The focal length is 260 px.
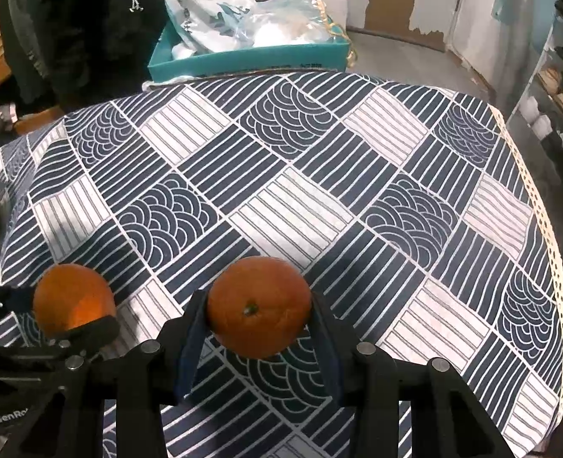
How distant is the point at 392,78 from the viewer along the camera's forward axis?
950 mm

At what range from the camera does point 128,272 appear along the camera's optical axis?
0.179 meters

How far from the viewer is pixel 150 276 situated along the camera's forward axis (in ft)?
0.590

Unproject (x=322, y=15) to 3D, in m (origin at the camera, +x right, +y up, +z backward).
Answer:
(0.075, 0.341, -0.315)

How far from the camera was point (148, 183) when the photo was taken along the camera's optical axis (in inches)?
8.49

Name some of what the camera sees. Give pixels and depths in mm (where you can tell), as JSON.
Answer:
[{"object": "teal box", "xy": [250, 57], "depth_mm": 360}, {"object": "dark coat", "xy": [68, 21]}]

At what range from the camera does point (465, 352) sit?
5.68 inches

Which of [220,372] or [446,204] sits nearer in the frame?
[220,372]

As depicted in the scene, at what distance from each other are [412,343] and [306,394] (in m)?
0.082

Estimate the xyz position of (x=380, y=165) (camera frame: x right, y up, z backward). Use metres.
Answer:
(0.091, 0.058, -0.224)

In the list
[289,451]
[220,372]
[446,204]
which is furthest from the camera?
[446,204]

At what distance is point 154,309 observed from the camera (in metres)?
0.168

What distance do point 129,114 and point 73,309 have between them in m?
0.224

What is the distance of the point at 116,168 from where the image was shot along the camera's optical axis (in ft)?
0.724

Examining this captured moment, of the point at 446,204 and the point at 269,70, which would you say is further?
the point at 269,70

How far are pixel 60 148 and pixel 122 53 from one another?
41.2cm

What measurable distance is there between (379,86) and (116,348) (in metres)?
0.352

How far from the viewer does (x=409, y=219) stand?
201mm
